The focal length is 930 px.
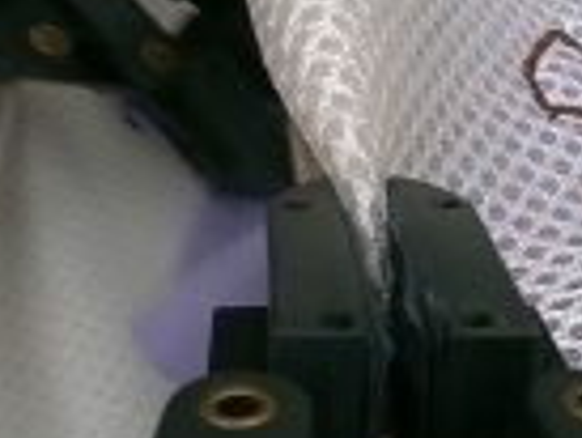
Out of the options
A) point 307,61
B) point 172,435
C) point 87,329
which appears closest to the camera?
point 172,435

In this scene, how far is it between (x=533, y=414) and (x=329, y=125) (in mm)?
56

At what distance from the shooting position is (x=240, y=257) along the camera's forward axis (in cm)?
19.4

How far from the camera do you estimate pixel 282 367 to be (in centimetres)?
7.7

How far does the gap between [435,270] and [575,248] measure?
0.083 metres

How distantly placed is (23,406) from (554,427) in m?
0.133

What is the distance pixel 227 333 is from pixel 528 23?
0.421 feet

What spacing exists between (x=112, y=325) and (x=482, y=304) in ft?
0.398

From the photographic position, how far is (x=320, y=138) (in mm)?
116

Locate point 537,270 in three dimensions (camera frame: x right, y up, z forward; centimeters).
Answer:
(4.1, -0.8, 15.3)

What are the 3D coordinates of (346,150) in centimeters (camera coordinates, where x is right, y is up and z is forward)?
(0.7, 0.8, 11.3)

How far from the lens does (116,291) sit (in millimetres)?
192

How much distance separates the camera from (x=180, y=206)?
20.2cm

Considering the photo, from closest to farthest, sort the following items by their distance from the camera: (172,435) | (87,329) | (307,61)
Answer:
1. (172,435)
2. (307,61)
3. (87,329)

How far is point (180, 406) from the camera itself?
0.069 metres

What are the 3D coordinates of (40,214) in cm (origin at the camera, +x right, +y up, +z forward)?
(-5.4, 0.1, 19.8)

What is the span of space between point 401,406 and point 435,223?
1.9 centimetres

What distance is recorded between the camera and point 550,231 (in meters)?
0.163

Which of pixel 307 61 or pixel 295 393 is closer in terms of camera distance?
pixel 295 393

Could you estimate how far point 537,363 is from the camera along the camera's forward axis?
76mm

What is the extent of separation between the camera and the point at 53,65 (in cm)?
15.9

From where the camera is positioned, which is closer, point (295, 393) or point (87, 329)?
point (295, 393)
